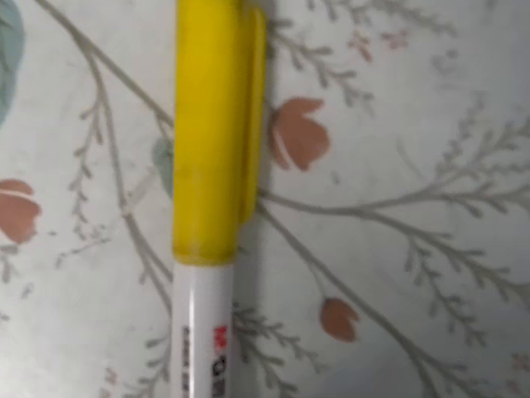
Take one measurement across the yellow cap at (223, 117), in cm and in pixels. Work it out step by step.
Actual size ≈ 1.4 cm
Endpoints: (176, 116), (262, 118)
Apparent size = √((262 - 176)² + (118 - 116)²) = 86 px
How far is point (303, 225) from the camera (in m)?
0.09
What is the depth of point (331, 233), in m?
0.09
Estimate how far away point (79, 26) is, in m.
0.09
